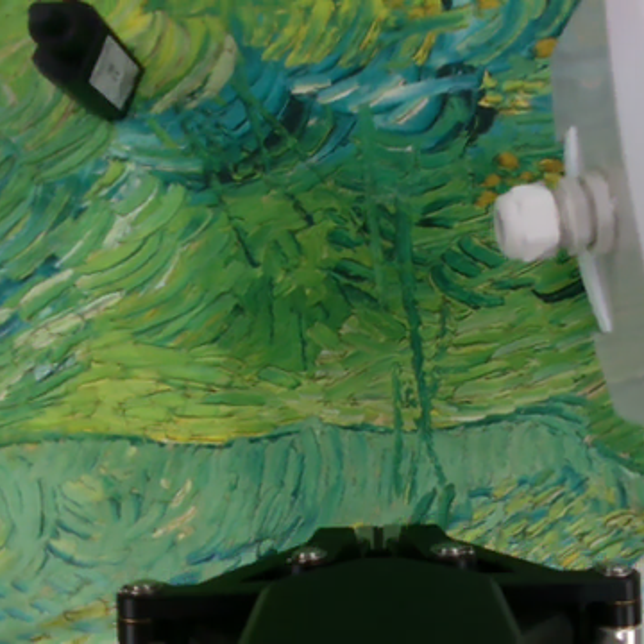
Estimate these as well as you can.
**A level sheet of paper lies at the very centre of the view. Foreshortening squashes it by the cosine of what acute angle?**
3 deg.

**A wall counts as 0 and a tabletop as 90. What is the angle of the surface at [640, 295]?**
2 deg.

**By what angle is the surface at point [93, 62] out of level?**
86 deg.

